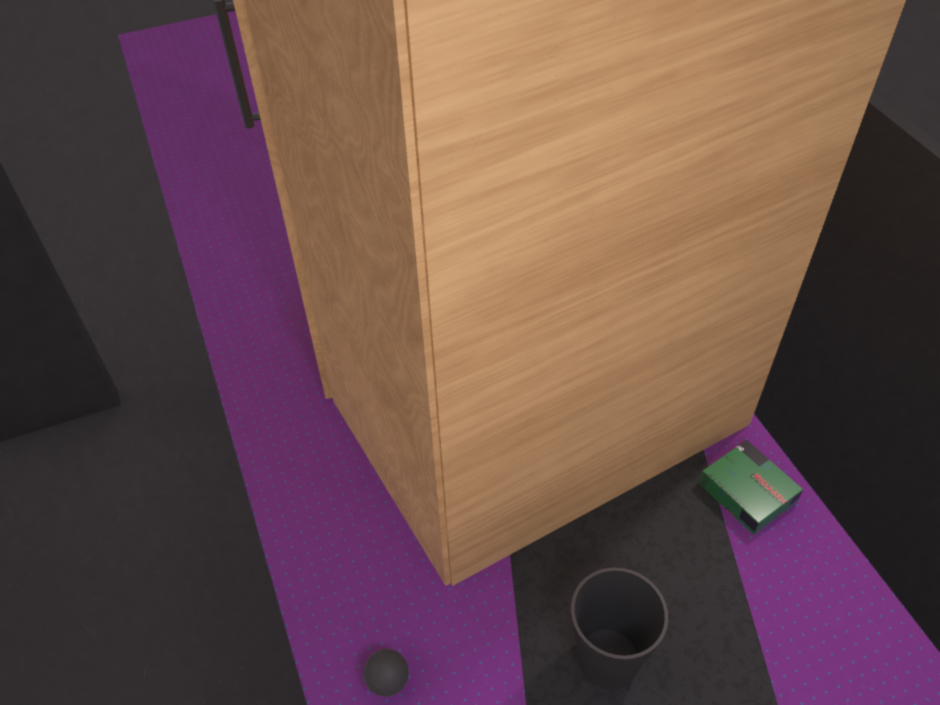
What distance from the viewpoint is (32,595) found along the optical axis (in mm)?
1718

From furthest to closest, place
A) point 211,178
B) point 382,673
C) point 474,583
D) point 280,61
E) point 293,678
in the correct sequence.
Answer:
point 293,678
point 211,178
point 474,583
point 382,673
point 280,61

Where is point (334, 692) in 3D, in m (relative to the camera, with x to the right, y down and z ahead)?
(-0.129, 0.324, 0.847)

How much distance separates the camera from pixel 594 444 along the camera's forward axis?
0.87 m

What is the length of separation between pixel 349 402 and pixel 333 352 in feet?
0.21

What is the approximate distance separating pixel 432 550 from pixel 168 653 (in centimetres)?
96.4

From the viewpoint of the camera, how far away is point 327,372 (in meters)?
1.03

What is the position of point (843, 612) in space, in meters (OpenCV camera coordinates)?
(0.374, 0.260, 0.889)

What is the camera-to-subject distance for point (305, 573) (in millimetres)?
929

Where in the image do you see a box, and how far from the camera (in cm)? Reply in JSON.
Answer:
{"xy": [750, 486], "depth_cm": 95.6}

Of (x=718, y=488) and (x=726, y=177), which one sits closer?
(x=726, y=177)

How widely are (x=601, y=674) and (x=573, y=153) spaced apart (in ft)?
1.60

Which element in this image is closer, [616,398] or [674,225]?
[674,225]

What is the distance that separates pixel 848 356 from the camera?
1.30 m

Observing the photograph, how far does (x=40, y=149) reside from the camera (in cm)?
266.9

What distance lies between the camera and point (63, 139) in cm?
269.8

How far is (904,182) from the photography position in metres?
1.10

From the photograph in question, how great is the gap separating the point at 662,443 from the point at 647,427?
0.06 metres

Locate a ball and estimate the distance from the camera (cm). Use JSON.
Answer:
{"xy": [386, 672], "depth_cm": 81.7}
